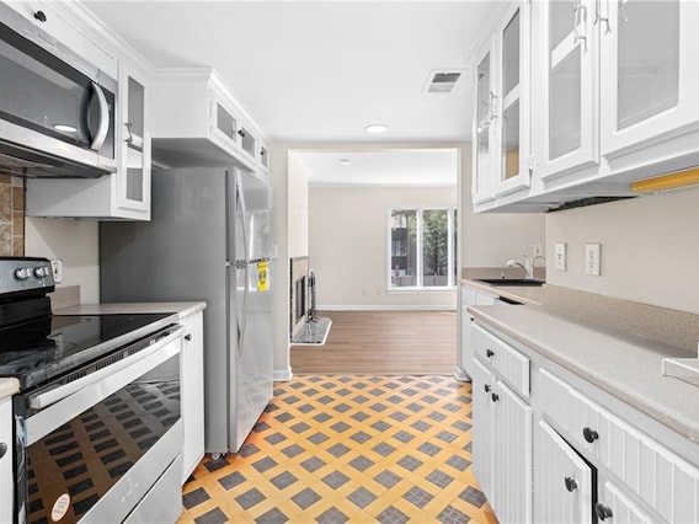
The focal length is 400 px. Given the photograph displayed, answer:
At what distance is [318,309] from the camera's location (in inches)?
295

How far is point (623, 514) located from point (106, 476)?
1.44 metres

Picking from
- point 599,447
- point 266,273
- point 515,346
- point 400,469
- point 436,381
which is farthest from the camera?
point 436,381

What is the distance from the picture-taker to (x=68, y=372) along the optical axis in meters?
1.15

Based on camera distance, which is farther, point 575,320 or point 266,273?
point 266,273

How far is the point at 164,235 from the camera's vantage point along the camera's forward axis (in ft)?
7.25

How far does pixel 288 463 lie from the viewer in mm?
2229

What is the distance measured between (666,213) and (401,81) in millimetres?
1602

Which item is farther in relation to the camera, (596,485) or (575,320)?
(575,320)

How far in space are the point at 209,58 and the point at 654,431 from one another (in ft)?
7.69

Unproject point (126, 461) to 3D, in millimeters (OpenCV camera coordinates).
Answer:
(-778, 697, 1406)

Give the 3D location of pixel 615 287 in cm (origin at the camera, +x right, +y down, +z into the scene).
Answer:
(102, 10, 153)

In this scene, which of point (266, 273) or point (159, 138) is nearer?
point (159, 138)

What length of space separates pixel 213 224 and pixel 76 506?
1375 millimetres

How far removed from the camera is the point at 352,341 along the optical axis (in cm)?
505

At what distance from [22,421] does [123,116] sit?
1456 millimetres

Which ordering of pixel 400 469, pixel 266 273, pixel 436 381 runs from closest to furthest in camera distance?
pixel 400 469
pixel 266 273
pixel 436 381

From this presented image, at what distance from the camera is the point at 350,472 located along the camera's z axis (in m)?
2.13

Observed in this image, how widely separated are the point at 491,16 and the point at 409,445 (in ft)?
7.47

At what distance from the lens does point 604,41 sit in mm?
1034

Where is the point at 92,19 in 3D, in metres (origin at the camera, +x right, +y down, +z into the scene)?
(-1.07, -1.01, 1.68)

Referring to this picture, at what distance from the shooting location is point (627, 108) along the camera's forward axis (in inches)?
38.3

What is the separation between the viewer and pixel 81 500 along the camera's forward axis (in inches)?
46.6
